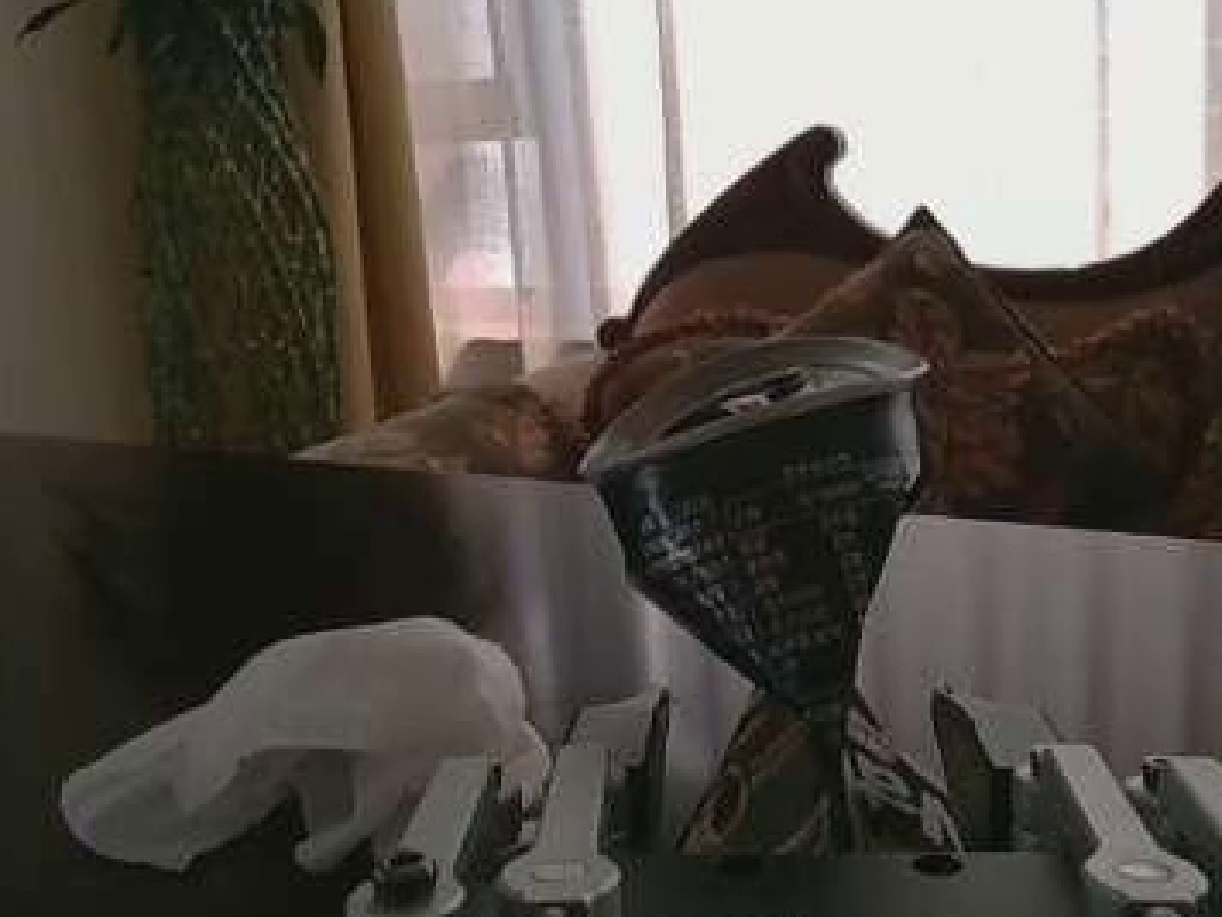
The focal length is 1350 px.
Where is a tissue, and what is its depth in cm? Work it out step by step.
Location: (307, 733)
Edges: (85, 843), (516, 671)
Span in the image = √((516 - 85)² + (843 - 671)²) = 464 px
Actual span ≈ 9.1 cm
Depth = focal length · actual span / span in the image = 1350 · 9.1 / 464 = 26.5 cm
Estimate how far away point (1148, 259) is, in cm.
158.1
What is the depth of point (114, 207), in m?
2.779
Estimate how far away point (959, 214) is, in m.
2.277
